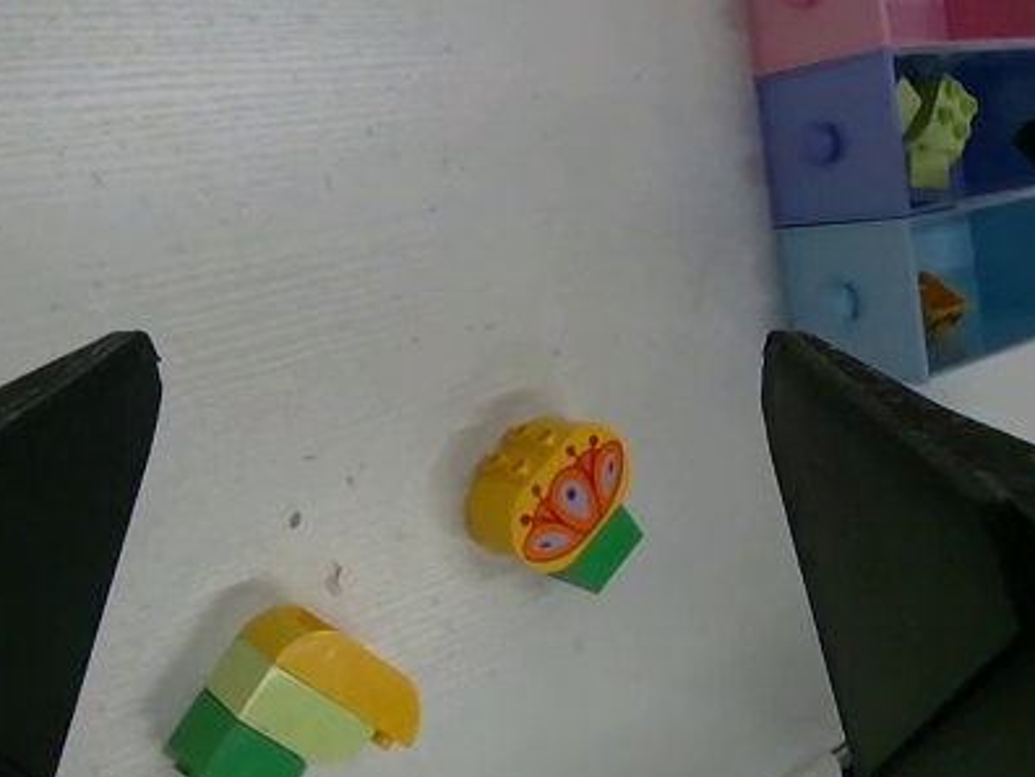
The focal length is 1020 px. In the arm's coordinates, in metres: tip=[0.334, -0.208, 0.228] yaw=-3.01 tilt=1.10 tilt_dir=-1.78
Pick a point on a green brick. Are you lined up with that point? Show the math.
Green brick: at (233, 765)
Where the gripper would land if lowered vertically: (109, 355)
Offset right in the image ~ 0.035 m
Offset up in the image ~ -0.127 m
Image right, in the arm's axes = (cos(yaw), sin(yaw)) = (cos(-3.01), sin(-3.01)) = (-0.991, -0.131)
Image up, in the arm's axes = (-sin(yaw), cos(yaw)) = (0.131, -0.991)
Move = offset right * image right + offset up * image up = 0.035 * (-0.991, -0.131) + (-0.127) * (0.131, -0.991) = (-0.051, 0.121) m
Goal = tip + move = (0.334, -0.208) + (-0.051, 0.121) = (0.283, -0.087) m
Length of the move = sqrt((-0.051)**2 + 0.121**2) = 0.131 m
Lined up (within 0.02 m)? 0.131 >= 0.02, so no
